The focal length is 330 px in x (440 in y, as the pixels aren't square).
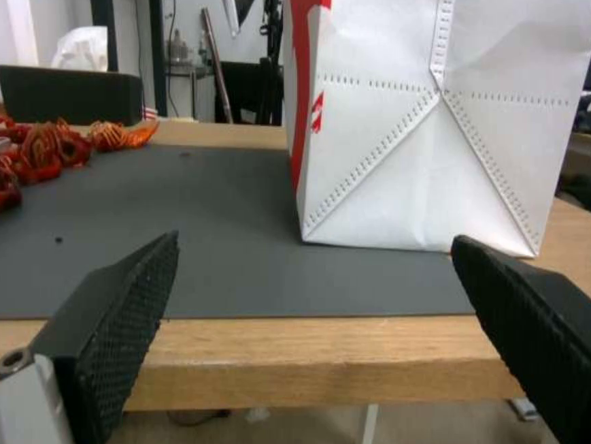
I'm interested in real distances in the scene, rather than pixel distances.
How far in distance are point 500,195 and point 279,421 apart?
3.354ft

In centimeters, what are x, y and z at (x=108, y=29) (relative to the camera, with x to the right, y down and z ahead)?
(-48.2, -37.1, 83.4)

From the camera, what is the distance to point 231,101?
2715 mm

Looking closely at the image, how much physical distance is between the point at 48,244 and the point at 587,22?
39.8cm

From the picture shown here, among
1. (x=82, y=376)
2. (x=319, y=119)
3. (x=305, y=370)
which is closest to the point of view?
(x=82, y=376)

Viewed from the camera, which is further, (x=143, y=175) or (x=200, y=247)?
(x=143, y=175)

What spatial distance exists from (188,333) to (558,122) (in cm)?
27.8

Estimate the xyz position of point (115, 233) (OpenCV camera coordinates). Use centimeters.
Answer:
(-14.7, 0.7, 26.3)

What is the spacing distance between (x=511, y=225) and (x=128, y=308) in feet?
0.91

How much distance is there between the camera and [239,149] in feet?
1.78

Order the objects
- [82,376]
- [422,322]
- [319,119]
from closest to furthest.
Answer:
1. [82,376]
2. [422,322]
3. [319,119]

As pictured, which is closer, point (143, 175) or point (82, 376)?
point (82, 376)

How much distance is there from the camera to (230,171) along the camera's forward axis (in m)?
0.43

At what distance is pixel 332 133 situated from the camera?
0.24 meters

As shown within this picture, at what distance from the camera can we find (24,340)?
0.535 feet

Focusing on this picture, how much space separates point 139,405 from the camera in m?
0.16

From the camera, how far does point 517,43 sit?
9.09 inches

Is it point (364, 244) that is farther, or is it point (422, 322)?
point (364, 244)

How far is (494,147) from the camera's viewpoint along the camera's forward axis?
248mm

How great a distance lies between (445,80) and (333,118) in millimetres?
81

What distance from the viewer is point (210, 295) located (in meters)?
0.20

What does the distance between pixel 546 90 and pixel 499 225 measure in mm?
79

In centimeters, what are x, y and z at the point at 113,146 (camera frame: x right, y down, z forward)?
(-27.5, -8.5, 48.9)
